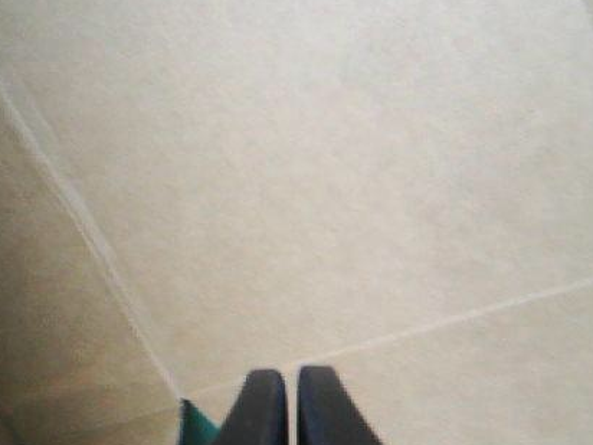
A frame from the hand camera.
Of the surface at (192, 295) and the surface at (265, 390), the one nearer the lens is the surface at (265, 390).
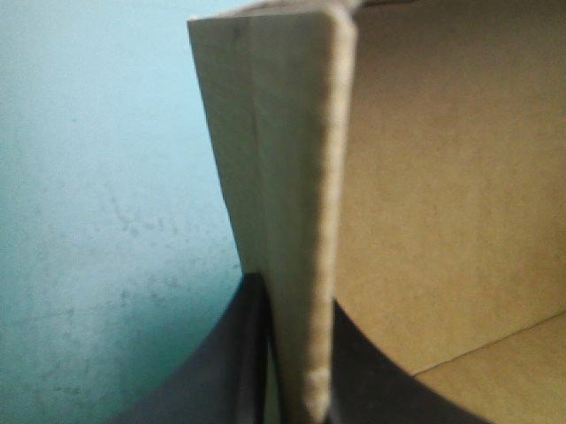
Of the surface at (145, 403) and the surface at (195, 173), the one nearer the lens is the surface at (145, 403).
